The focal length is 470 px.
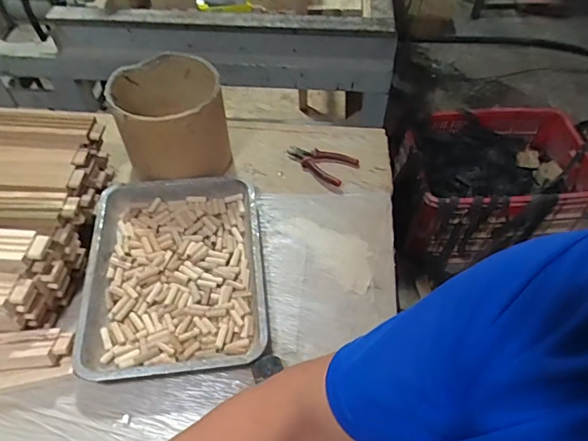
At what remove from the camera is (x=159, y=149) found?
2.923 feet

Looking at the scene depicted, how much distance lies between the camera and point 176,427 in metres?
0.688

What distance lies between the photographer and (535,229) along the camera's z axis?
1.608 m

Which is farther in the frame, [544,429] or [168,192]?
[168,192]

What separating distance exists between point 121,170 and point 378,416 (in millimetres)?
858

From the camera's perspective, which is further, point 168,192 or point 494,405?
point 168,192

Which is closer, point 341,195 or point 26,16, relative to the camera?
point 341,195

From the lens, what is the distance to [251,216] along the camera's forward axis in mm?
880

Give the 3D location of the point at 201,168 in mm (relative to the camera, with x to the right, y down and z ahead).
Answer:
(-187, -105, 946)

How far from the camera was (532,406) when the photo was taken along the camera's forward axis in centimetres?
23.2

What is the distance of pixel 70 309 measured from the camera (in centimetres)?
81.2

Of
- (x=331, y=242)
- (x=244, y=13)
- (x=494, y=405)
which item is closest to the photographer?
(x=494, y=405)

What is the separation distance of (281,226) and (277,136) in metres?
0.249

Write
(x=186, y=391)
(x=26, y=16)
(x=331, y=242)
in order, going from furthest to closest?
1. (x=26, y=16)
2. (x=331, y=242)
3. (x=186, y=391)

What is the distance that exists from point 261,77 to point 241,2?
7.96 inches

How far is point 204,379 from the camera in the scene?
72.7cm

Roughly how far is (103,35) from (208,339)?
0.969 meters

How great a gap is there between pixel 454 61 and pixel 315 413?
2.559m

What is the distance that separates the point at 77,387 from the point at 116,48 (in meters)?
0.996

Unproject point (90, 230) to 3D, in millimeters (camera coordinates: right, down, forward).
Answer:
(-376, 18, 868)

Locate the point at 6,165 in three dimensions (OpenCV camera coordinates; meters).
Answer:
(-0.517, -0.100, 0.846)

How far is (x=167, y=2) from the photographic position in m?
1.379

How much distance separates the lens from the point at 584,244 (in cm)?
25.4
